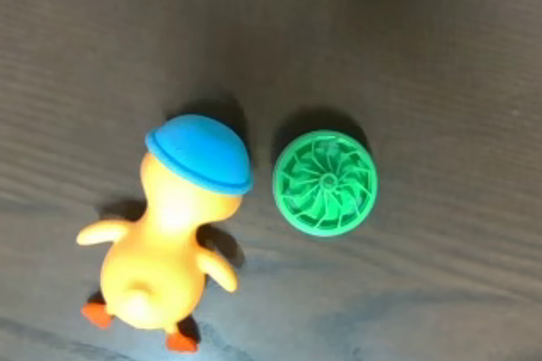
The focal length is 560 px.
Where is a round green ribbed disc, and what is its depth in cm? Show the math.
Pixel: (326, 171)
Edges: (325, 130), (325, 235)
Size in the image = 235 - 130 = 105 px
Actual size ≈ 5.2 cm
Distance from the camera = focal length * actual size / size in the image = 560 * 5.2 / 105 = 27.7 cm
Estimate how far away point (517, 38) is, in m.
0.297
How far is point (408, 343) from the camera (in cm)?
30.0
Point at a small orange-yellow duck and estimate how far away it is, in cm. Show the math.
Pixel: (159, 266)
Edges: (119, 318), (239, 138)
Size in the image = sqrt((239 - 119)^2 + (318 - 138)^2) = 216 px
Actual size ≈ 10.0 cm
Distance from the camera = focal length * actual size / size in the image = 560 * 10.0 / 216 = 25.9 cm
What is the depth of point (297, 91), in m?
0.294
